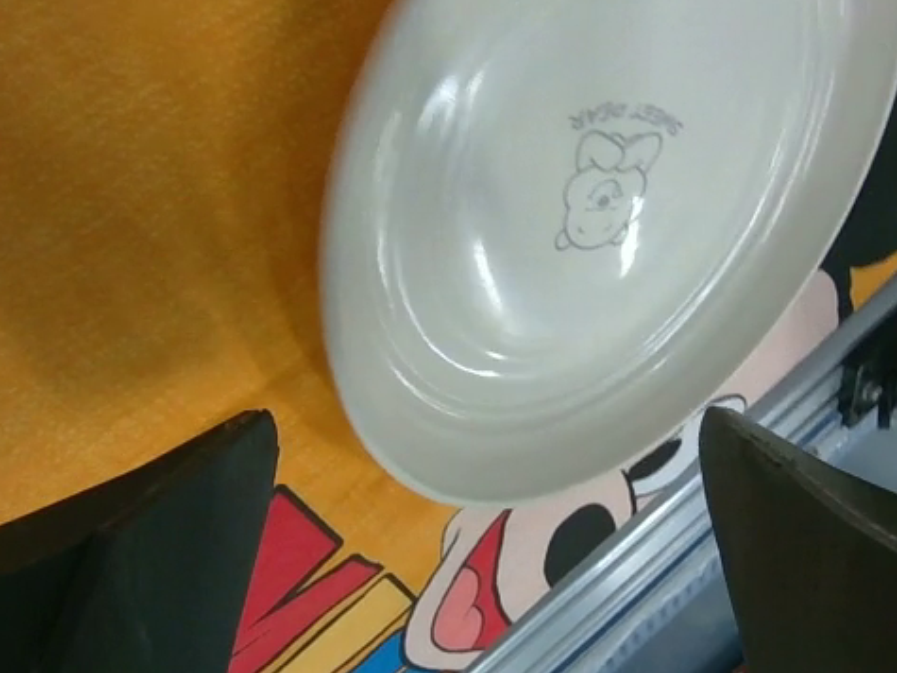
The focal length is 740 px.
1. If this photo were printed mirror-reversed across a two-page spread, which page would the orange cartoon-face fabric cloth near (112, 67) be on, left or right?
right
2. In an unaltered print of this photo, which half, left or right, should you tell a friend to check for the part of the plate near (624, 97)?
right
